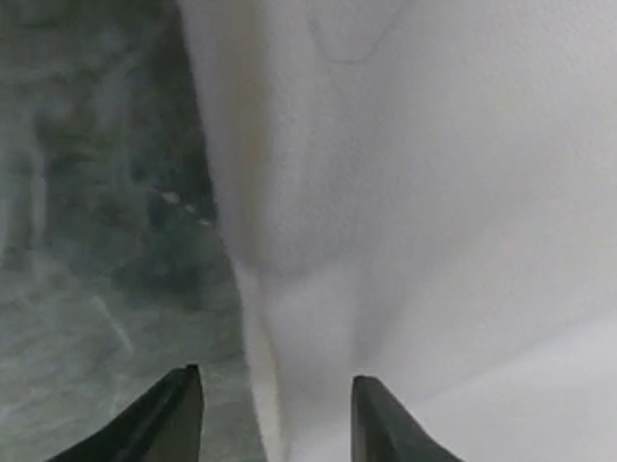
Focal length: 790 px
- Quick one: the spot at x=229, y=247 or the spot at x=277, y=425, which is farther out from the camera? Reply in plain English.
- Farther: the spot at x=277, y=425
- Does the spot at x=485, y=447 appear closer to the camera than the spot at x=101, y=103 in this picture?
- no
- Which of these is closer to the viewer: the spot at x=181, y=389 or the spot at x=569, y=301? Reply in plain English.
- Should be the spot at x=181, y=389.
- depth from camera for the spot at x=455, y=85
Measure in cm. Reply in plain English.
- About 13.2 centimeters.
